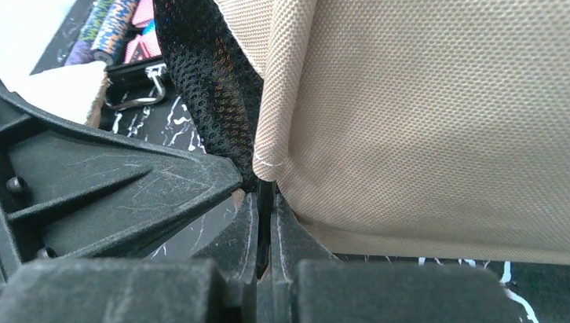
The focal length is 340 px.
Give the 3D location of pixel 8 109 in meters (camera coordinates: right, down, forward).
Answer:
(-0.109, -0.020, 0.127)

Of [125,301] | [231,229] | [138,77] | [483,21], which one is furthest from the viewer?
[138,77]

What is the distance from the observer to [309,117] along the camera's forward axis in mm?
109

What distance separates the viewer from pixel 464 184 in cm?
10.7

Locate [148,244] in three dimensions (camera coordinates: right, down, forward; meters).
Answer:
(-0.053, 0.032, 0.129)

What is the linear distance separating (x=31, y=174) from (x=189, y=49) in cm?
7.7

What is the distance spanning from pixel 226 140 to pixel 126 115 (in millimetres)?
366

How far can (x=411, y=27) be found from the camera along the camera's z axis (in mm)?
87

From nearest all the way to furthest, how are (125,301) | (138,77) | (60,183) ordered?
1. (125,301)
2. (60,183)
3. (138,77)

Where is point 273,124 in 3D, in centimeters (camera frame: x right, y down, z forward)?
(-0.3, -1.1, 9.9)

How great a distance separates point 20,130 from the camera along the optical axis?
0.124m

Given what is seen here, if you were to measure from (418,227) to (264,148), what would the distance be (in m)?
0.066

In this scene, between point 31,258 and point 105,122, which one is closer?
point 31,258

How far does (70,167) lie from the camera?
126mm

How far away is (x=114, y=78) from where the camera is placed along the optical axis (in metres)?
0.448

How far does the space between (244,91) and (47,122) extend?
7.6 cm

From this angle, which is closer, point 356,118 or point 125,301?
point 125,301

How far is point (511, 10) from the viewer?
7.9 centimetres

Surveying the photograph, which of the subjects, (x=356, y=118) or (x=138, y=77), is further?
(x=138, y=77)

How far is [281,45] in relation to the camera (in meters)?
0.088

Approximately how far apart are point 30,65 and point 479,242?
31.12 inches

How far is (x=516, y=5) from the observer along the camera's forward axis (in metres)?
0.078

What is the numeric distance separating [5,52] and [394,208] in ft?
2.623
